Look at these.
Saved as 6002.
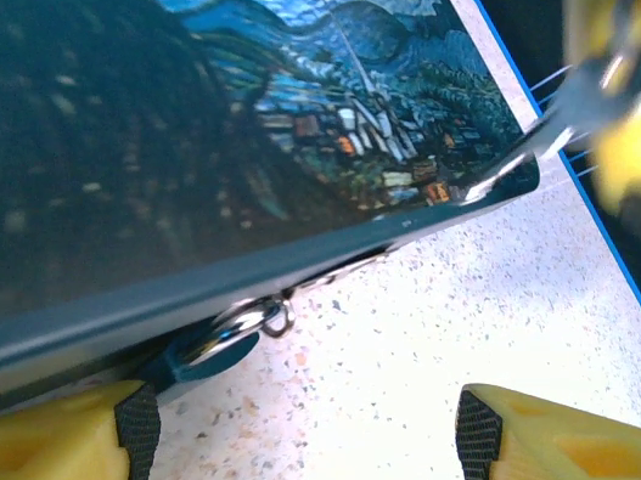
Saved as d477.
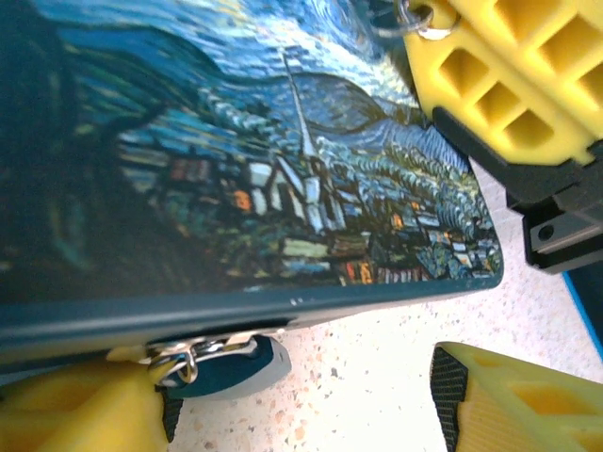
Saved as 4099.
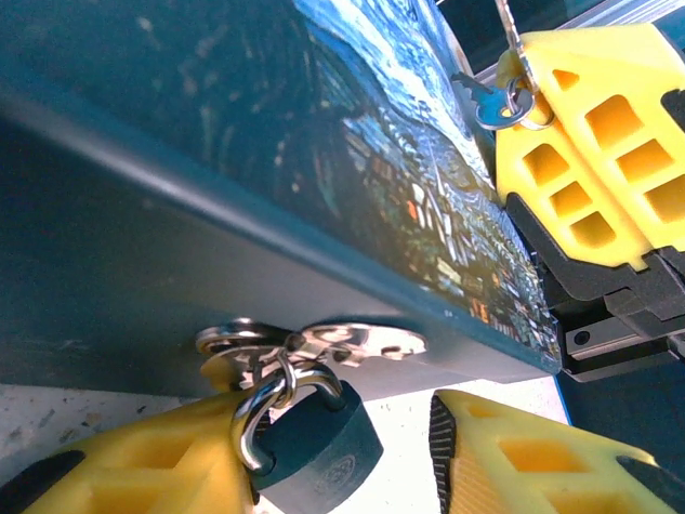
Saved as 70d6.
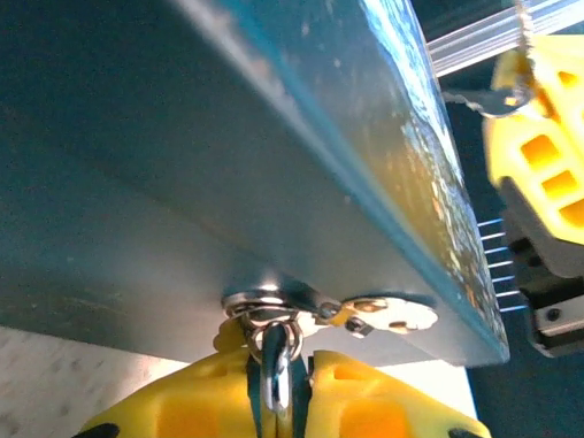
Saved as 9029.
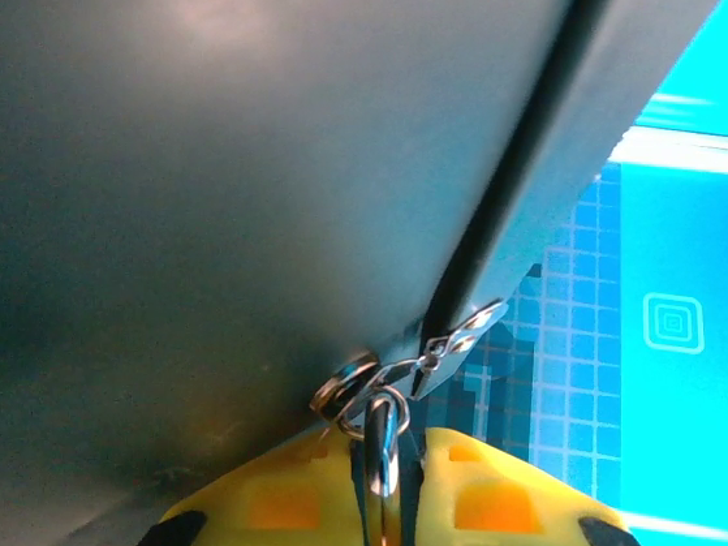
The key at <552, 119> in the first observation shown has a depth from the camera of 7 centimetres.
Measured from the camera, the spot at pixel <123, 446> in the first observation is 8 centimetres away.
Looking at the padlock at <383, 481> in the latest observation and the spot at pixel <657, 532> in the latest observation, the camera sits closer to the padlock at <383, 481> in the latest observation.
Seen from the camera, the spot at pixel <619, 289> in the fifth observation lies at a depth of 67 centimetres.
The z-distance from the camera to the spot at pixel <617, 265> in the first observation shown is 45 centimetres.
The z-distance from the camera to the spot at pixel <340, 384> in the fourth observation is 8 centimetres.
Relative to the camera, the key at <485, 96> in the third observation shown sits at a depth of 11 centimetres.
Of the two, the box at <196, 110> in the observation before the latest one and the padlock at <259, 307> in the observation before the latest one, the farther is the padlock.
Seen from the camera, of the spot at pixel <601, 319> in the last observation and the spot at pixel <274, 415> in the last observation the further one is the spot at pixel <601, 319> in the last observation.
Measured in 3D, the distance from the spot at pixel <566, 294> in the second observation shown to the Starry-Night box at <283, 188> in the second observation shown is 46 centimetres.
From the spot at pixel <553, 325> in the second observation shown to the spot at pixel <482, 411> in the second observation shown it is 34 centimetres.
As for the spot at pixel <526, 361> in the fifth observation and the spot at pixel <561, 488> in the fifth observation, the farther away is the spot at pixel <526, 361> in the fifth observation.
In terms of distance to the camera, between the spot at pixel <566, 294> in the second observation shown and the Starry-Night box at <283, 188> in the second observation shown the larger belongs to the spot at pixel <566, 294> in the second observation shown.
